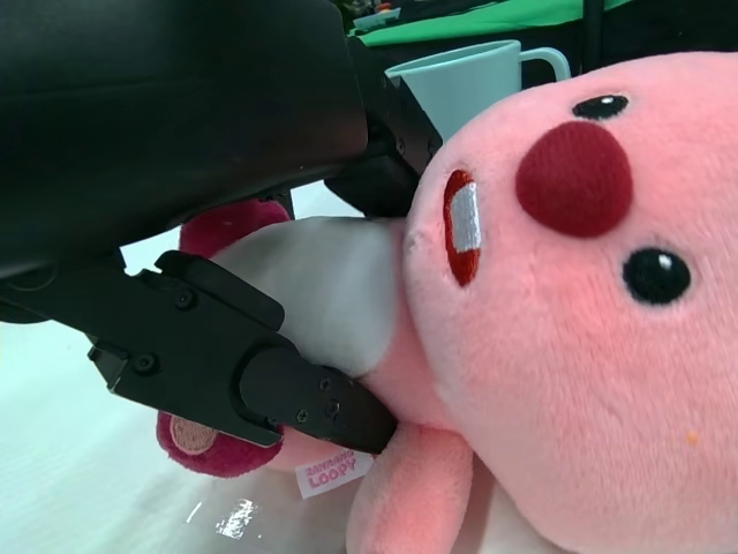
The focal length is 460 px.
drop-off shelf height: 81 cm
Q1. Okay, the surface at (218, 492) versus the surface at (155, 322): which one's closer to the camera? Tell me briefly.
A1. the surface at (155, 322)

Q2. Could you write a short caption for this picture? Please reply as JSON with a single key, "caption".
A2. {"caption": "A black robotic gripper holds a pink plush toy over a white surface"}

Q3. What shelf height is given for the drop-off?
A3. 81 cm

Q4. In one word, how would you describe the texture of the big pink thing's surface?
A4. Fuzzy

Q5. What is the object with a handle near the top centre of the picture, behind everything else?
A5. A pale green mug

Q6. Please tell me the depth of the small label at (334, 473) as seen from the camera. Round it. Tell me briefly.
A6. Around 0.13 m.

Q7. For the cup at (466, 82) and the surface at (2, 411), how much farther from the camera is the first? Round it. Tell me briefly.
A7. About 0.06 m further away.

